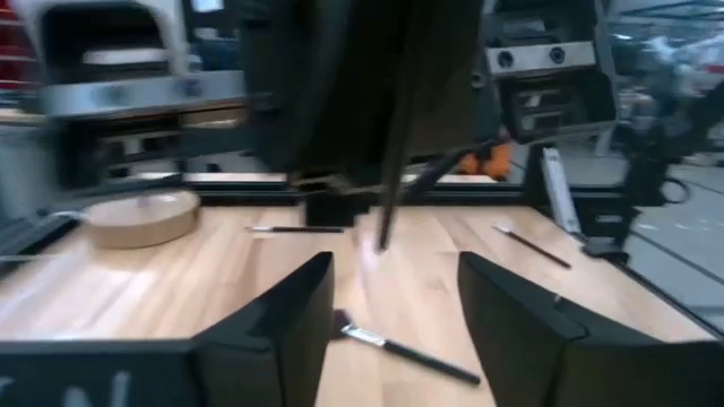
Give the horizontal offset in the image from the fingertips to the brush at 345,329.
1.1 inches to the left
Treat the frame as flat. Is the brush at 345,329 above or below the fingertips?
below
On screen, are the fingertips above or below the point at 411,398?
above
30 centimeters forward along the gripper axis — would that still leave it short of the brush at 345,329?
no
